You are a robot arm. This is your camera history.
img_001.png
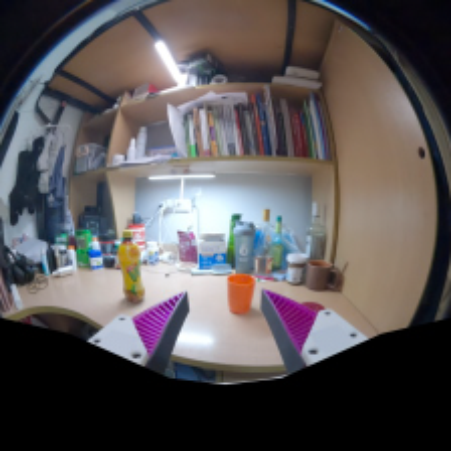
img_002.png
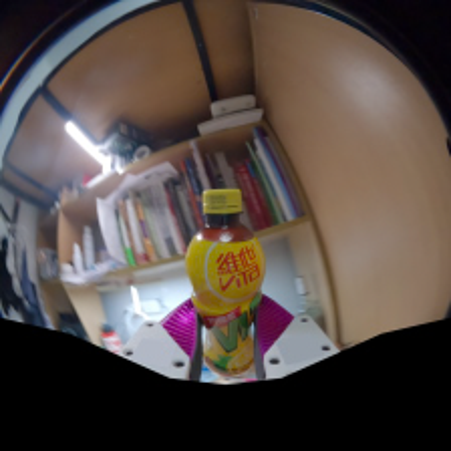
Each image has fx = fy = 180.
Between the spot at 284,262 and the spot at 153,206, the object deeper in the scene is the spot at 284,262.
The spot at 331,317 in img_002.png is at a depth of 0.38 metres.
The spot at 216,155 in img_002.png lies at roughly 0.53 metres from the camera.
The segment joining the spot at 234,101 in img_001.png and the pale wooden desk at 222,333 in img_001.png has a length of 0.81 metres.
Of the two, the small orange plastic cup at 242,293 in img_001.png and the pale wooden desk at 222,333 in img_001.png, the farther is the small orange plastic cup.
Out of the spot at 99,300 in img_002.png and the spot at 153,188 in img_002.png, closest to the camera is the spot at 153,188 in img_002.png.
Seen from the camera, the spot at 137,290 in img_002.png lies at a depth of 0.81 metres.
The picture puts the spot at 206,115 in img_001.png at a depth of 0.62 metres.
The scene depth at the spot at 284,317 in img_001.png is 0.10 metres.
